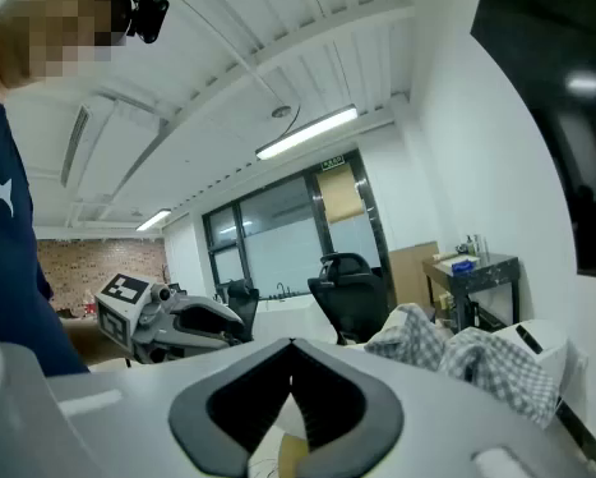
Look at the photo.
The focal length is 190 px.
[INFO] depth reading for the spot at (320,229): 3.12 metres
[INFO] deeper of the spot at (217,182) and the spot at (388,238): the spot at (217,182)
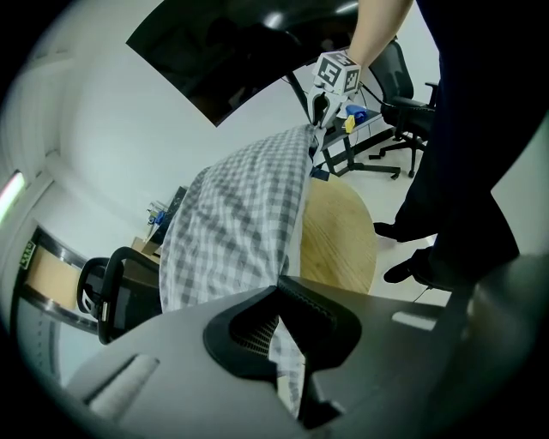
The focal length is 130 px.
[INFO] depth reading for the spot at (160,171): 1.01 metres
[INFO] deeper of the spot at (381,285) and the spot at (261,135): the spot at (261,135)
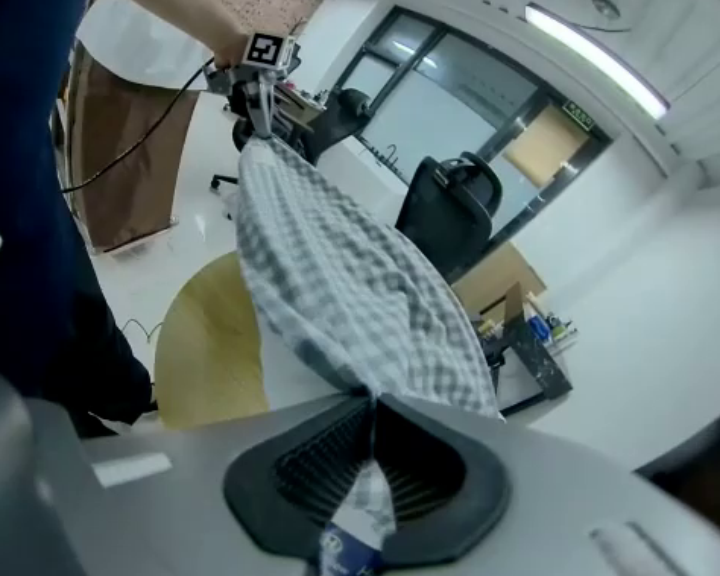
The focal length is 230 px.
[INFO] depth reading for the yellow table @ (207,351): 0.30 metres
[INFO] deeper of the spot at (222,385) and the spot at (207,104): the spot at (207,104)
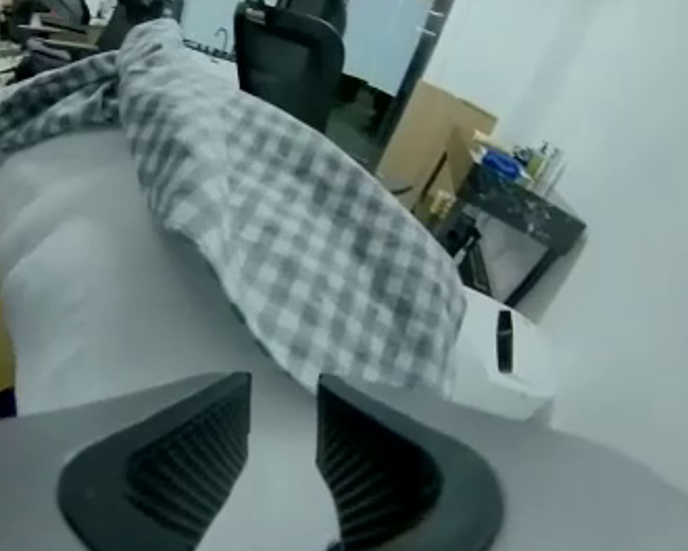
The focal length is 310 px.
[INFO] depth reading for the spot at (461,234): 1.41 metres
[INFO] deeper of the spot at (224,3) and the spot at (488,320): the spot at (224,3)
